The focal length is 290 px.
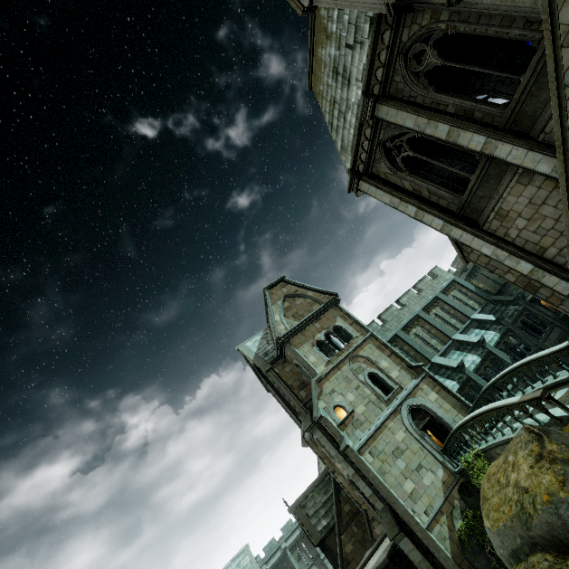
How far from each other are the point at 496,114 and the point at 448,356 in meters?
19.4

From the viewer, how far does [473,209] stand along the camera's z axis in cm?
1164

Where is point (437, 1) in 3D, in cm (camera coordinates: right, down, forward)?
(464, -855, 881)

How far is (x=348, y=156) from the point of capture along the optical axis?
14.9 metres

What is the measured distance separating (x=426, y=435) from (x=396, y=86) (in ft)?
60.7

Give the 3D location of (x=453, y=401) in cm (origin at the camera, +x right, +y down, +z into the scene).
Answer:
(1104, 761, 1879)

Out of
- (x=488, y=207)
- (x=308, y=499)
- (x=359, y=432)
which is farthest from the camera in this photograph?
(x=308, y=499)

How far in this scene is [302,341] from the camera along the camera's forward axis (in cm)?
2210

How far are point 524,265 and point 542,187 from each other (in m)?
2.70

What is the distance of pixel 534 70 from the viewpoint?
27.3 ft

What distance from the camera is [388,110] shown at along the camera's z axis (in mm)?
11596

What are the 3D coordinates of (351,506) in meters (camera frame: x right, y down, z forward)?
(5.51, 18.08, 23.48)

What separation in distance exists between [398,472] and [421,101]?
1836 cm

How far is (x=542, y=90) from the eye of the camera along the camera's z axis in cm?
852

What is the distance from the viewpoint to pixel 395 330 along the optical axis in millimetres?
25201

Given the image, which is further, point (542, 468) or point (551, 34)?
point (551, 34)

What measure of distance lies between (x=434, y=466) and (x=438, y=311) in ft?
46.4

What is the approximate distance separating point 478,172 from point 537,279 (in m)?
4.41

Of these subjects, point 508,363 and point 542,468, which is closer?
point 542,468

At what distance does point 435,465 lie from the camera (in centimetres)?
1646

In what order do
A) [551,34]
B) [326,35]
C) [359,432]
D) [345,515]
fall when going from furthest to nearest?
[345,515] > [359,432] > [326,35] > [551,34]

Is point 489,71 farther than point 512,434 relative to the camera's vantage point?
No

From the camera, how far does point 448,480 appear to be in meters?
16.0
